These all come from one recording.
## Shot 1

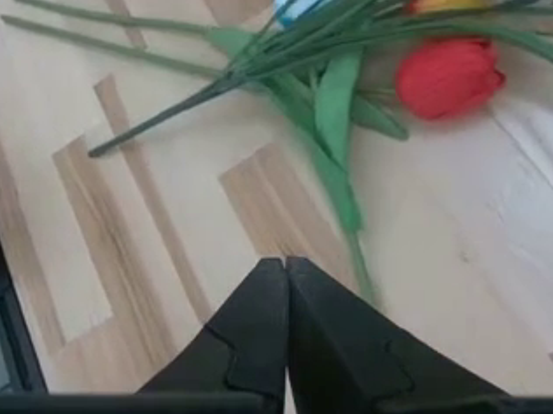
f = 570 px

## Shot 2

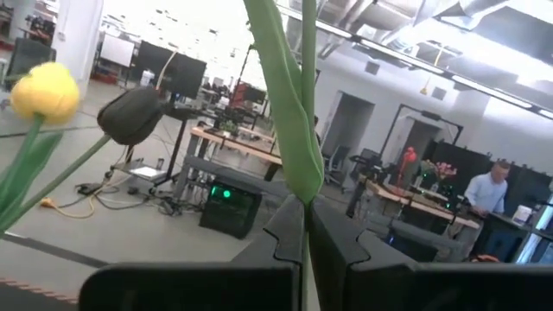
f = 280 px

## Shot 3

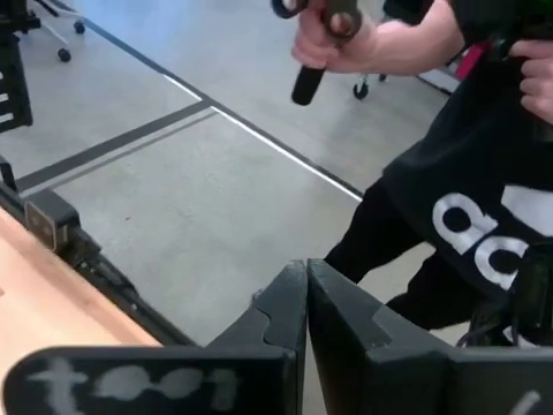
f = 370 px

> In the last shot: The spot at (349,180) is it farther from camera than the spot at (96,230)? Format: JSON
{"estimate": true}
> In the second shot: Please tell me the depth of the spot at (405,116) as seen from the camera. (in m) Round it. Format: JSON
{"estimate_m": 3.73}
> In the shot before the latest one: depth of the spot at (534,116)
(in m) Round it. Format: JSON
{"estimate_m": 3.69}
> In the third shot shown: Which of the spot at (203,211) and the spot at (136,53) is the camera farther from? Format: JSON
{"estimate": "spot at (136,53)"}
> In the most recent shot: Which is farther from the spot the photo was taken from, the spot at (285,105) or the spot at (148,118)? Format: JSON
{"estimate": "spot at (285,105)"}
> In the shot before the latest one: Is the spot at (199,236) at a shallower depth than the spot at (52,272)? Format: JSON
{"estimate": false}
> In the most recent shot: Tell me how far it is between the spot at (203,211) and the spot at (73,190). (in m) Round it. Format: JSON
{"estimate_m": 0.53}
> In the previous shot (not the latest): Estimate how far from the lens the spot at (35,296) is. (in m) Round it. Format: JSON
{"estimate_m": 1.41}
